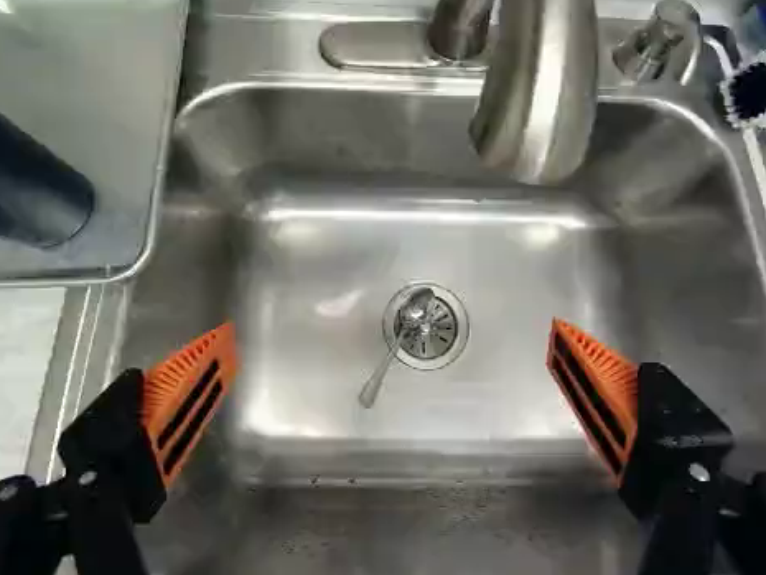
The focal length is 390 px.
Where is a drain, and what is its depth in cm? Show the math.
Position in the image: (437, 340)
Opposite edges: (396, 355), (455, 296)
Apparent span = sqrt((455 - 396)**2 + (355 - 296)**2) = 83 px
Physical span ~ 10.9 cm
Depth = focal length * physical span / apparent span = 390 * 10.9 / 83 = 51.2 cm
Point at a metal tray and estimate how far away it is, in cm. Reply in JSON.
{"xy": [68, 43], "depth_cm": 37.4}
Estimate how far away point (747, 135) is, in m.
0.380
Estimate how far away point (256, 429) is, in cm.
46.3
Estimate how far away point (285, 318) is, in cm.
50.6
